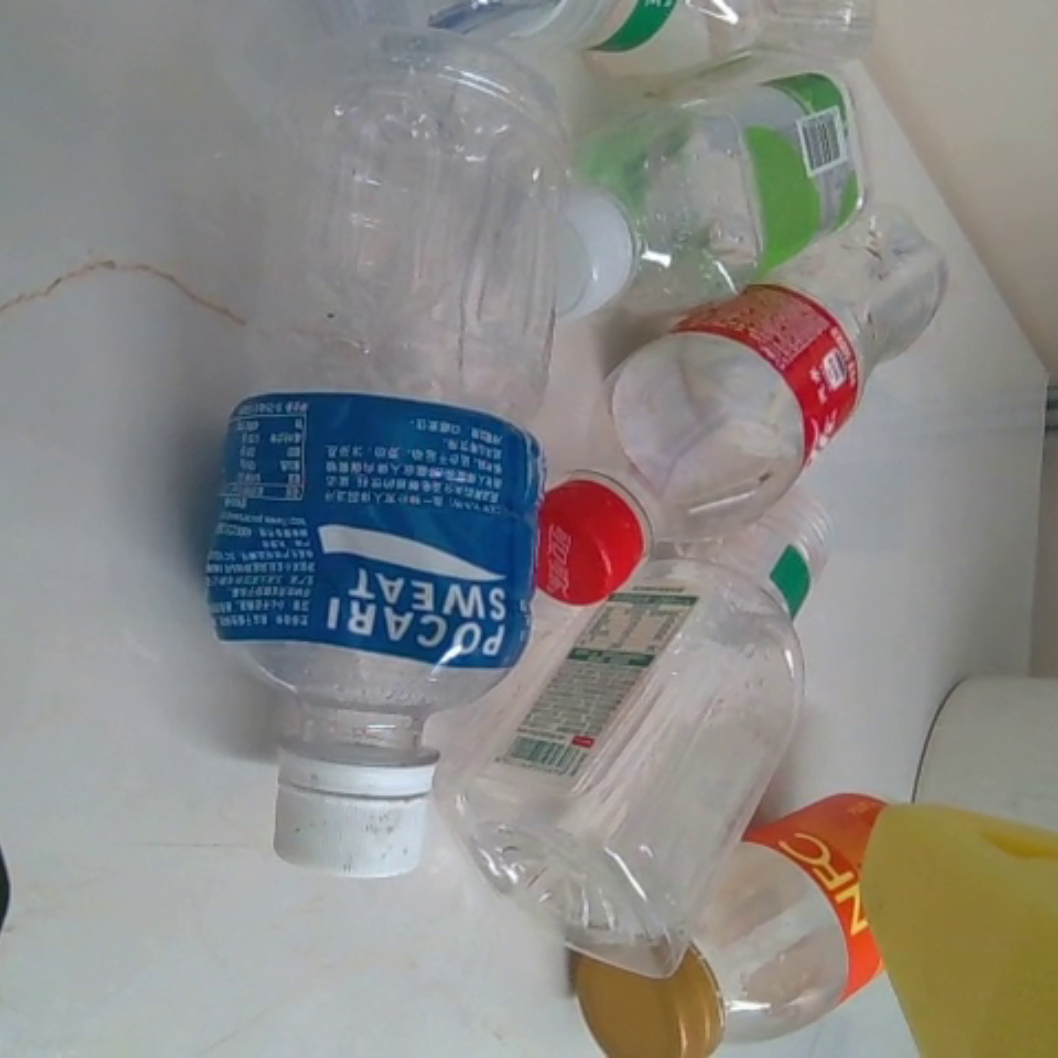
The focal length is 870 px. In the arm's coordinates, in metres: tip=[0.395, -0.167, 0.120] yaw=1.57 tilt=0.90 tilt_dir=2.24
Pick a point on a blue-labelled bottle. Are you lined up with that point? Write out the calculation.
Blue-labelled bottle: at (378, 530)
Where the gripper would land if it went straight down: (65, 735)
Error right in the picture ≈ 0.032 m
Error up in the picture ≈ 0.038 m
Picture right, in the arm's axes = (cos(yaw), sin(yaw)) = (cos(1.57), sin(1.57)) = (0.001, 1.000)
Picture up, in the arm's axes = (-sin(yaw), cos(yaw)) = (-1.000, 0.001)
Move = error right × picture right + error up × picture up = 0.032 × (0.001, 1.000) + 0.038 × (-1.000, 0.001) = (-0.038, 0.032) m
New position = tip + move = (0.395, -0.167) + (-0.038, 0.032) = (0.357, -0.135) m
Length of the move = √((-0.038)² + 0.032²) = 0.050 m
Lined up (within 0.02 m)? 0.050 ≥ 0.02, so no
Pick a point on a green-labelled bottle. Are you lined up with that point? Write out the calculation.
Green-labelled bottle: at (790, 155)
Where the gripper would land if it went straight down: (65, 735)
Error right in the picture ≈ 0.182 m
Error up in the picture ≈ 0.152 m
Picture right, in the arm's axes = (cos(yaw), sin(yaw)) = (cos(1.57), sin(1.57)) = (0.001, 1.000)
Picture up, in the arm's axes = (-sin(yaw), cos(yaw)) = (-1.000, 0.001)
Move = error right × picture right + error up × picture up = 0.182 × (0.001, 1.000) + 0.152 × (-1.000, 0.001) = (-0.152, 0.182) m
New position = tip + move = (0.395, -0.167) + (-0.152, 0.182) = (0.243, 0.015) m
Length of the move = √((-0.152)² + 0.182²) = 0.237 m
Lined up (within 0.02 m)? 0.237 ≥ 0.02, so no
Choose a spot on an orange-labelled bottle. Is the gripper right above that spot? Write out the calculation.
Orange-labelled bottle: at (812, 893)
Where the gripper would land if it went straight down: (65, 735)
Error right in the picture ≈ 0.219 m
Error up in the picture ≈ -0.073 m
Picture right, in the arm's axes = (cos(yaw), sin(yaw)) = (cos(1.57), sin(1.57)) = (0.001, 1.000)
Picture up, in the arm's axes = (-sin(yaw), cos(yaw)) = (-1.000, 0.001)
Move = error right × picture right + error up × picture up = 0.219 × (0.001, 1.000) + (-0.073) × (-1.000, 0.001) = (0.073, 0.219) m
New position = tip + move = (0.395, -0.167) + (0.073, 0.219) = (0.468, 0.052) m
Length of the move = √(0.073² + 0.219²) = 0.231 m
Lined up (within 0.02 m)? 0.231 ≥ 0.02, so no
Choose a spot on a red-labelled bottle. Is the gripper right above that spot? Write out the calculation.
Red-labelled bottle: at (779, 353)
Where the gripper would land if it went straight down: (65, 735)
Error right in the picture ≈ 0.176 m
Error up in the picture ≈ 0.092 m
Picture right, in the arm's axes = (cos(yaw), sin(yaw)) = (cos(1.57), sin(1.57)) = (0.001, 1.000)
Picture up, in the arm's axes = (-sin(yaw), cos(yaw)) = (-1.000, 0.001)
Move = error right × picture right + error up × picture up = 0.176 × (0.001, 1.000) + 0.092 × (-1.000, 0.001) = (-0.092, 0.176) m
New position = tip + move = (0.395, -0.167) + (-0.092, 0.176) = (0.303, 0.009) m
Length of the move = √((-0.092)² + 0.176²) = 0.199 m
Lined up (within 0.02 m)? 0.199 ≥ 0.02, so no
